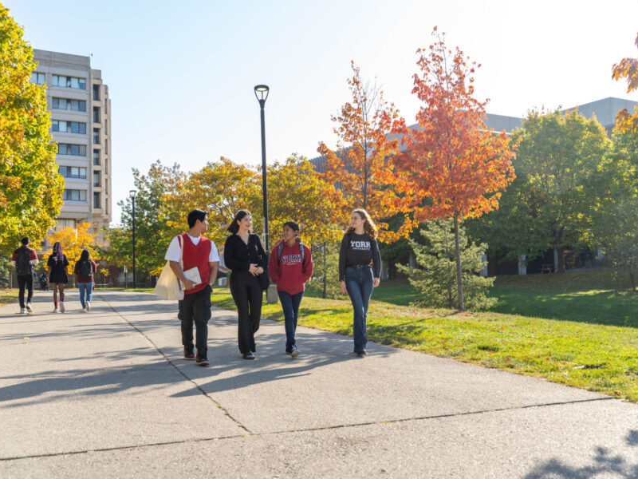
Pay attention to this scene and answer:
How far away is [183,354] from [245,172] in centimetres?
1731

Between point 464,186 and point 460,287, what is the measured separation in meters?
2.77

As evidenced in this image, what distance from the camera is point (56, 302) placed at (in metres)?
15.9

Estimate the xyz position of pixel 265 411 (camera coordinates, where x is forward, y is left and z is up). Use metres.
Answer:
(4.71, 0.43, -1.38)

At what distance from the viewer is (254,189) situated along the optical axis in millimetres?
24031

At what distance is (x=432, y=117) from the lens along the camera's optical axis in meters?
15.0

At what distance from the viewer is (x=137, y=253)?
48261 millimetres

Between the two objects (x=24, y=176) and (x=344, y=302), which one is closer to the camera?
(x=344, y=302)

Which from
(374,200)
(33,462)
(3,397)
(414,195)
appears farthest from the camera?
(374,200)

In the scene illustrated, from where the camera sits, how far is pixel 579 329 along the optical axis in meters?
12.5

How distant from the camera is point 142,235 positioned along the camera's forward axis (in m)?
48.0

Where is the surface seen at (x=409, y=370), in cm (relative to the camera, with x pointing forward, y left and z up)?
(654, -102, -146)

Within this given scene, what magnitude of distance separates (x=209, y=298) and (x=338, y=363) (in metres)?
1.76

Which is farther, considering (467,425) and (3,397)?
(3,397)

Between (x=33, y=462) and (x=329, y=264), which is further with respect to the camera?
(x=329, y=264)

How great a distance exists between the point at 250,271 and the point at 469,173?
8.91 meters

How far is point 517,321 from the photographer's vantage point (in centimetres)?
1324

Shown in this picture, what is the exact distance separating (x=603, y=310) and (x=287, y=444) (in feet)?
78.8

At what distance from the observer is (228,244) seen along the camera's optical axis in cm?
731

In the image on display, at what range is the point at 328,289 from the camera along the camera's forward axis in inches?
1196

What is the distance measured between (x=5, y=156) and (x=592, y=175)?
3532cm

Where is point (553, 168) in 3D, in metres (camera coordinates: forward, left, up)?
(40.70, -16.45, 5.00)

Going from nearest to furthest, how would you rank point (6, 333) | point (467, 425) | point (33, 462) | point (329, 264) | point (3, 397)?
point (33, 462) < point (467, 425) < point (3, 397) < point (6, 333) < point (329, 264)
